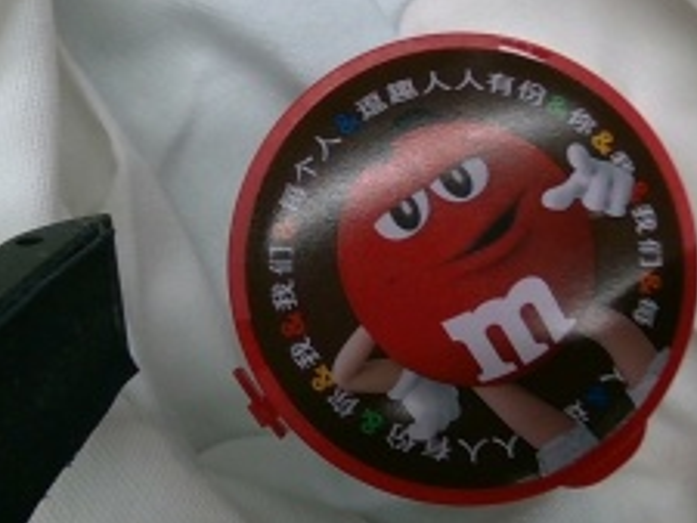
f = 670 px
Between the spot at pixel (150, 413) and the spot at pixel (618, 171), the one lying at greater depth is the spot at pixel (150, 413).
The extra depth of the spot at pixel (261, 94) over the spot at pixel (360, 335) is 8 centimeters.
Of the spot at pixel (469, 227) and the spot at pixel (645, 35), the one with the larger depth is the spot at pixel (645, 35).
The camera depth at the spot at pixel (587, 505) is 13 centimeters.
As the crow flies, the spot at pixel (469, 227) to the spot at pixel (360, 335) is 2 centimeters.
